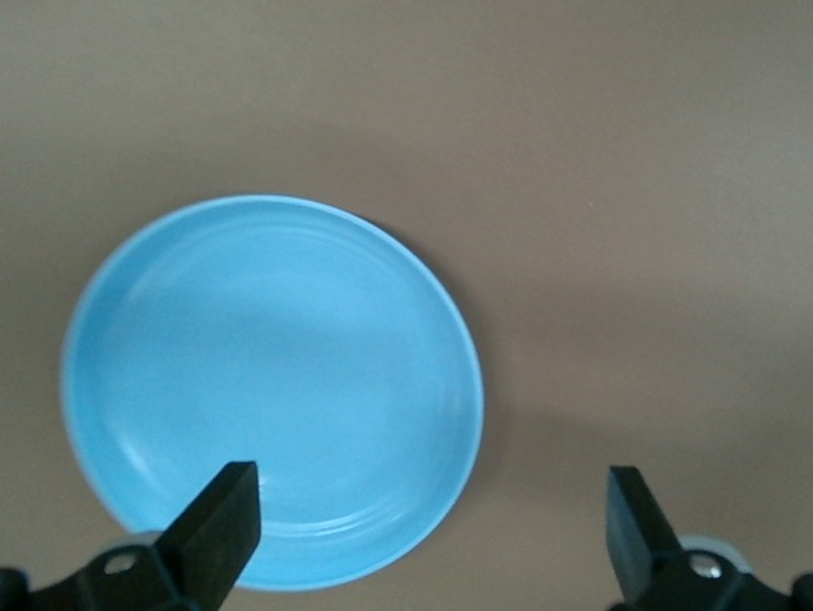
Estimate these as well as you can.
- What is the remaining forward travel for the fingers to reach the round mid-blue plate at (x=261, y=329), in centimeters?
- 13.5 cm
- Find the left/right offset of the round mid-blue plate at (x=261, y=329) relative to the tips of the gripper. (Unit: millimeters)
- 96 mm left
